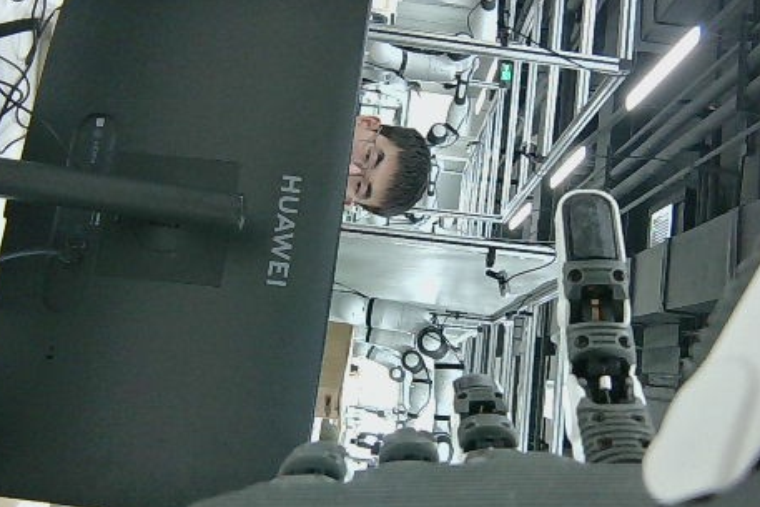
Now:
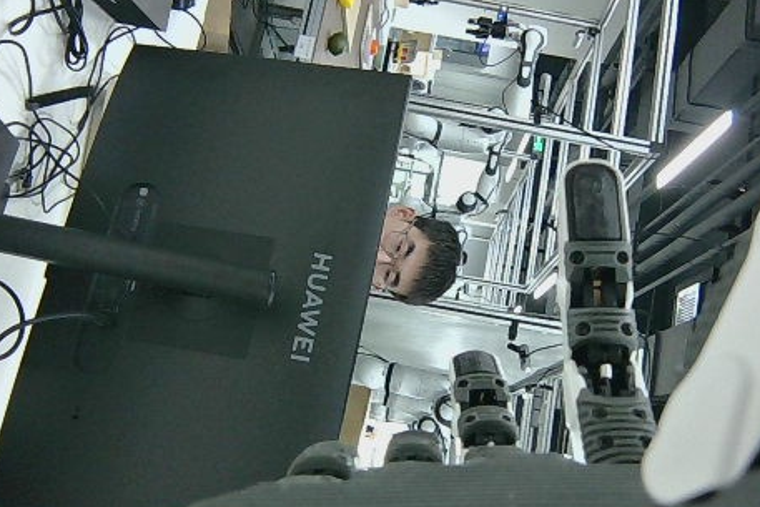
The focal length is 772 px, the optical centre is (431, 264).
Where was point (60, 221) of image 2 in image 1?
[15, 157]
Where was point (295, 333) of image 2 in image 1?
[269, 258]
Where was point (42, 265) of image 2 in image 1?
[0, 202]
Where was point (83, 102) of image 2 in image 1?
[29, 35]
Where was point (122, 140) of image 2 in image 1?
[72, 69]
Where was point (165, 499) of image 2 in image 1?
[149, 432]
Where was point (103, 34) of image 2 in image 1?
out of view
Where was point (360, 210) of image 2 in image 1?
[327, 128]
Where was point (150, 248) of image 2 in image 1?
[111, 177]
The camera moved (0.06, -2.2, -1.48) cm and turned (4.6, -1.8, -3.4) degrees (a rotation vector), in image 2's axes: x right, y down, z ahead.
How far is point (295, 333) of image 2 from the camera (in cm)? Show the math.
Same point in image 1: (269, 258)
Lens distortion: small
Without the rotation = (269, 258) rotated by (-4.6, 1.8, 3.4) degrees = (293, 311)
Disparity in y = 311 - 333 = -22 px
Pixels from centre = 311 - 264 = 47 px
Depth = (focal length · move down - pixels from centre · move ahead) / disparity = (772 · (-2.2) - 47 · (-1.48)) / (-22) = (-1698.4 - (-69.56)) / (-22) = -1628.84 / (-22) = 74.0 cm
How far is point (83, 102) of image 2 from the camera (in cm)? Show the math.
Same point in image 1: (29, 35)
Lens distortion: small
Without the rotation = (29, 35) rotated by (-4.6, 1.8, 3.4) degrees = (79, 82)
Disparity in y = 82 - 102 = -20 px
Pixels from centre = 82 - 264 = -182 px
Depth = (focal length · move down - pixels from centre · move ahead) / disparity = (772 · (-2.2) - (-182) · (-1.48)) / (-20) = (-1698.4 - 269.36) / (-20) = -1967.76 / (-20) = 98.4 cm
